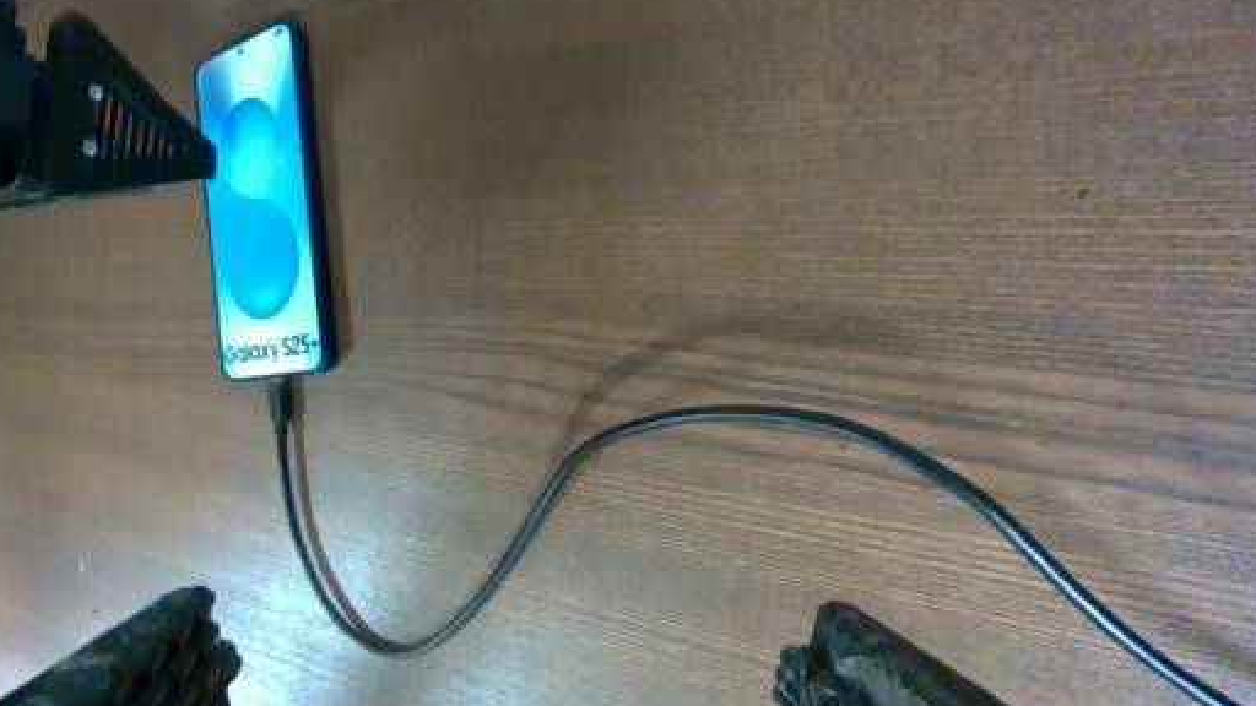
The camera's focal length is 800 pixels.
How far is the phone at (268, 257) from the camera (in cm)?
37.1
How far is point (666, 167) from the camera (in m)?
0.27
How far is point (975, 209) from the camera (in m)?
0.22
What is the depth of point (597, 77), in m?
0.28
